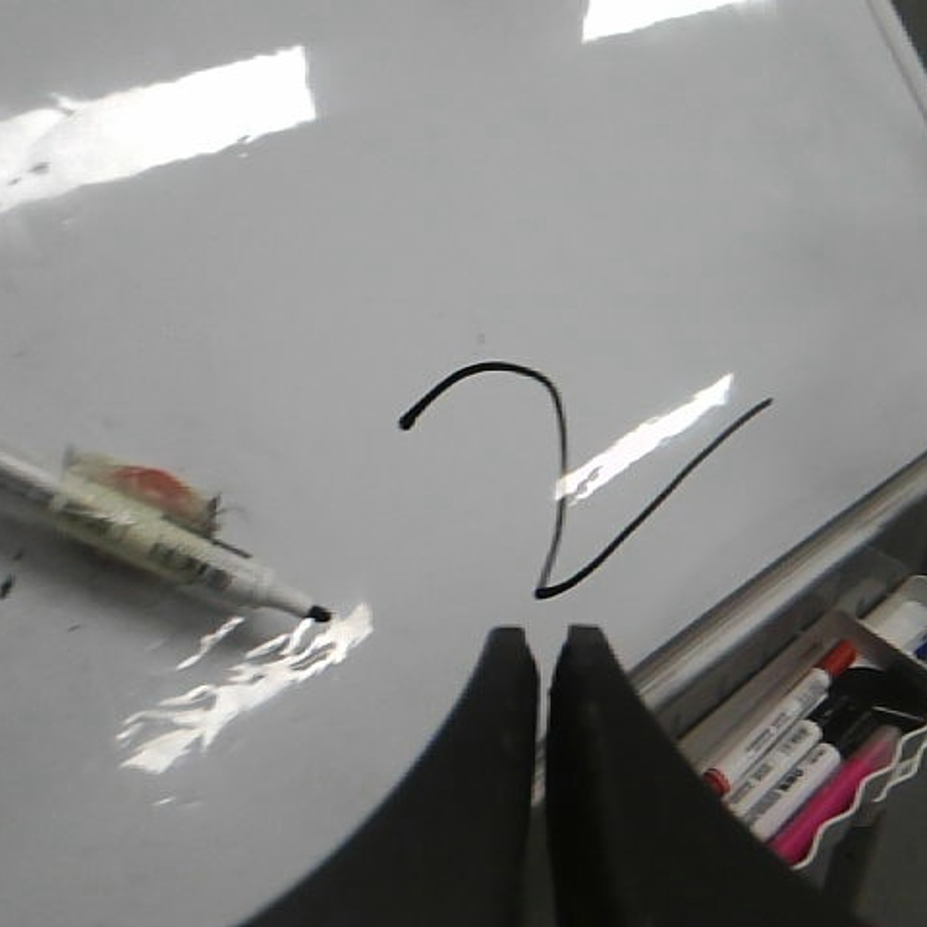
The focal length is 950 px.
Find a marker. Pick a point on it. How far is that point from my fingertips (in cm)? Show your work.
Where the fingertips would meet: pixel (544, 696), depth ≈ 11.6 cm
Marker: pixel (114, 522), depth ≈ 27.0 cm
Forward = object depth - fingertip depth = 27.0 - 11.6 = 15.4 cm
Right of the fingertips ≈ -12.1 cm
Down from the fingertips ≈ -0.6 cm
Total distance = √(forward² + right² + down²) = √(15.4² + (-12.1)² + (-0.6)²) = 19.6 cm
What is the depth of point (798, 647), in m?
0.591
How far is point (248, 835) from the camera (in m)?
0.284
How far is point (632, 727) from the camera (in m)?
0.088
